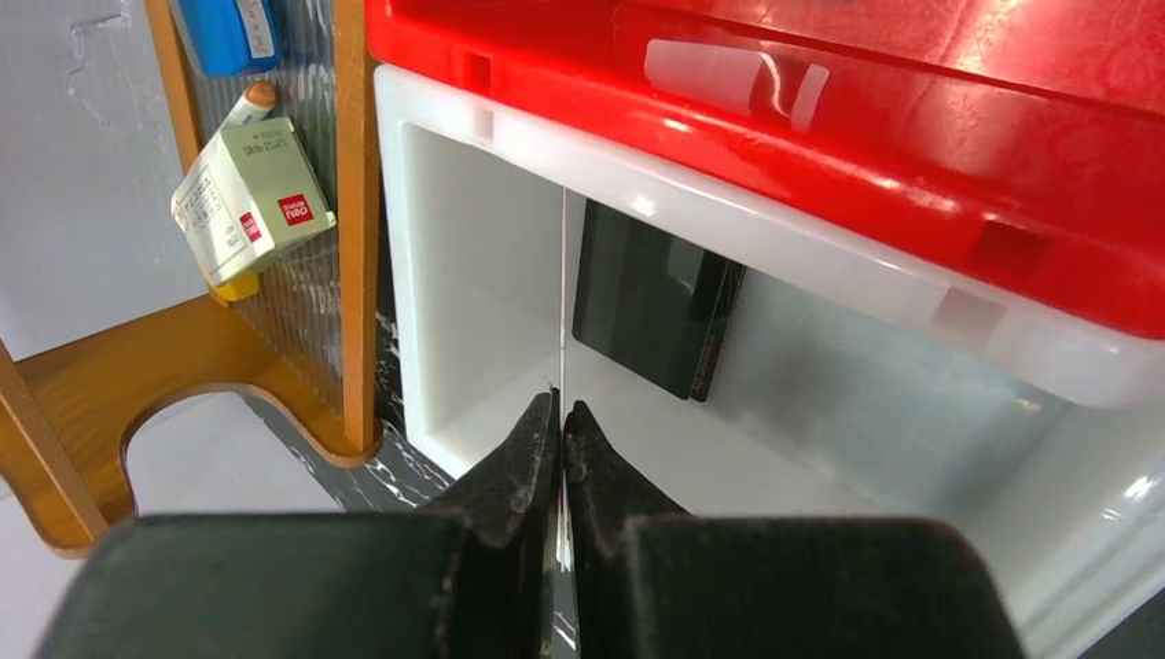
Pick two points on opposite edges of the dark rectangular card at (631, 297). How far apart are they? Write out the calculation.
Physical size ~ 5.7 cm
Edge pixels: (578, 274), (723, 337)
Size in pixels = sqrt((723 - 578)**2 + (337 - 274)**2) = 158 px
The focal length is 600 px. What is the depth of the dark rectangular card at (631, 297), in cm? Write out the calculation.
Distance from the camera = focal length * physical size / size in pixels = 600 * 5.7 / 158 = 21.6 cm
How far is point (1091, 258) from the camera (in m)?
0.07
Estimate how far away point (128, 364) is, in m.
0.39
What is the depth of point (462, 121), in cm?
11.8
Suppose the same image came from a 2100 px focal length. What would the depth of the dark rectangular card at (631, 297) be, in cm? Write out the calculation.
Distance from the camera = focal length * physical size / size in pixels = 2100 * 5.7 / 158 = 75.8 cm
